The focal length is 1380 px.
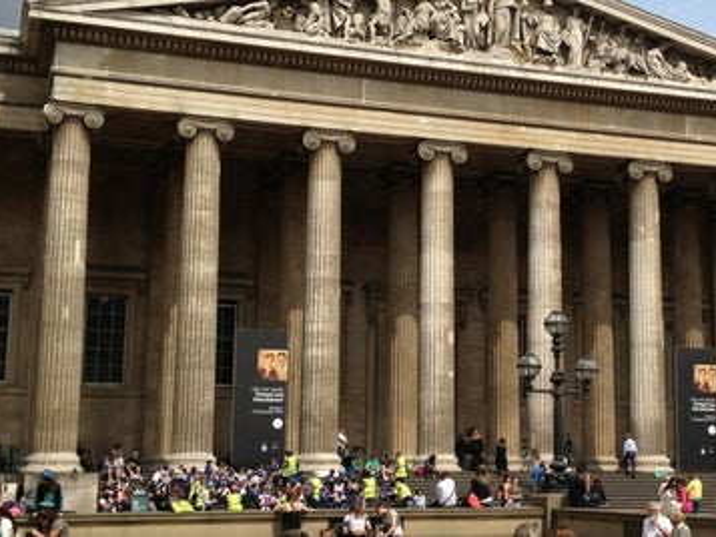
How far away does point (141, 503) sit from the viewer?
29.1 metres

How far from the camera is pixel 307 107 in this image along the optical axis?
112 ft

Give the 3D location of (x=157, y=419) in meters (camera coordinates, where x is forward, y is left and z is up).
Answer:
(35.00, 4.97, -3.77)

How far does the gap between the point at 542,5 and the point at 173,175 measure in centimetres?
1062

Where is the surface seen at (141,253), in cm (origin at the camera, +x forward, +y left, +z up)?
(3886, 595, 42)

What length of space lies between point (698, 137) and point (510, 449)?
997 cm

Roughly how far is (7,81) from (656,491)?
61.6 feet

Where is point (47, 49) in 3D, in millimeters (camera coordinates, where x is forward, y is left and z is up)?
(33496, 7322, 5200)

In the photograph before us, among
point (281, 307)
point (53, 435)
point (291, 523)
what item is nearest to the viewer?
point (291, 523)

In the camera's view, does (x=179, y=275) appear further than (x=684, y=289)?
No

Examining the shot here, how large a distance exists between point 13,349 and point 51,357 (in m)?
6.08

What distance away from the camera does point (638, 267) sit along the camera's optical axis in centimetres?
3618

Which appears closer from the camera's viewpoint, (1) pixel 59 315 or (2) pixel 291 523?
(2) pixel 291 523

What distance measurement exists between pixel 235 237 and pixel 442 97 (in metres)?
8.05

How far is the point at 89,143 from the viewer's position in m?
32.9

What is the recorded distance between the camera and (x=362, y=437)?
129ft

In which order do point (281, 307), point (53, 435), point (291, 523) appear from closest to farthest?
point (291, 523)
point (53, 435)
point (281, 307)

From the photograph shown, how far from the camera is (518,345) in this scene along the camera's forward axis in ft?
129

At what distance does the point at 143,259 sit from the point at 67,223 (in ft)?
21.9

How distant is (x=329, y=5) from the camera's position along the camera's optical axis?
3444cm

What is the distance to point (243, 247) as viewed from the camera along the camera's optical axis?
39.8 m

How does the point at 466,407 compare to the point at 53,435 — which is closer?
the point at 53,435

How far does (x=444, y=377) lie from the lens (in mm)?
33982
